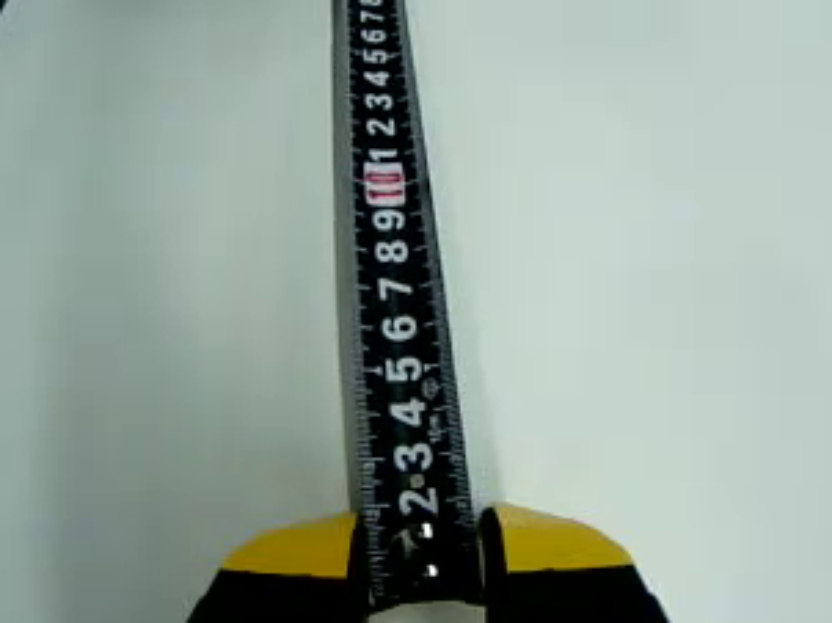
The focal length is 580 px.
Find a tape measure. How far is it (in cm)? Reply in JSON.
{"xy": [417, 511], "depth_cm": 11.1}
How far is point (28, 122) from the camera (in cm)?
19.2
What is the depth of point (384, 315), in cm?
13.4
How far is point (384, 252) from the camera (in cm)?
14.3
